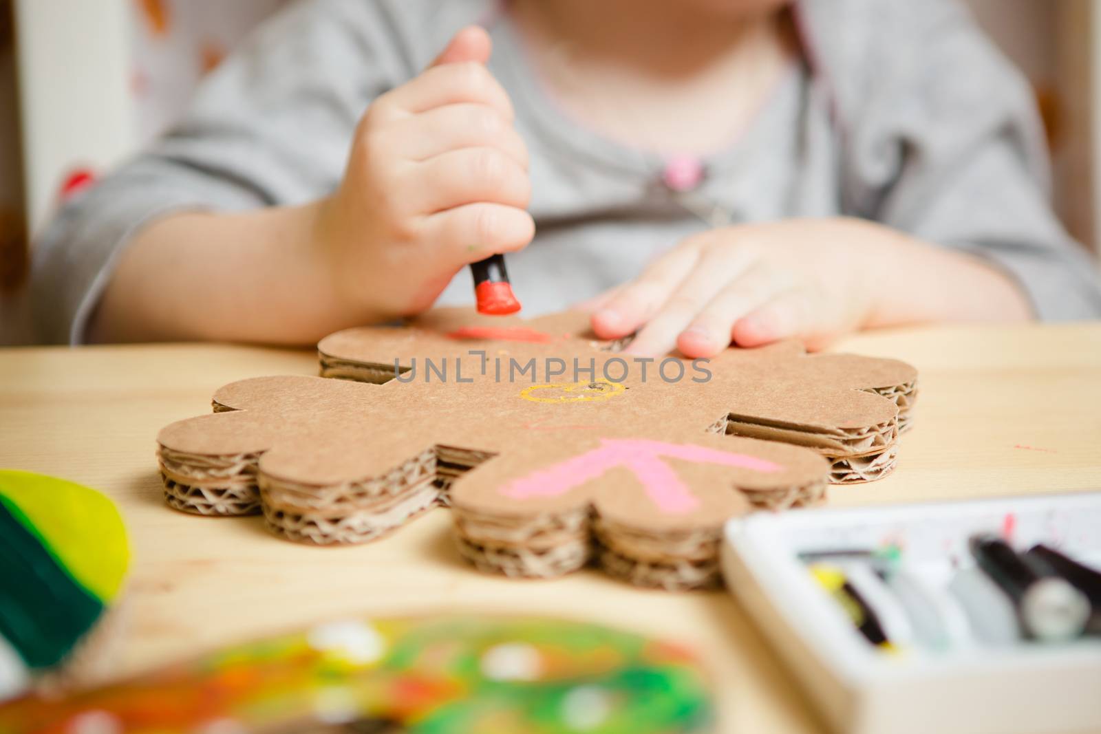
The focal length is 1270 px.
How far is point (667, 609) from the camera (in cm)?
34.9
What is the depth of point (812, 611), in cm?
31.6
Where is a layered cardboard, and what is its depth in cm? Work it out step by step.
Pixel: (537, 442)
Edge pixels: (163, 448), (895, 437)
Size in pixels = sqrt((895 - 163)**2 + (448 - 437)**2) = 732 px
Actual size ~ 23.0 cm
Distance from the camera = focal length * actual size / size in pixels = 1270 * 23.0 / 732 = 39.9 cm
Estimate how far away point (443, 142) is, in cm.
53.5
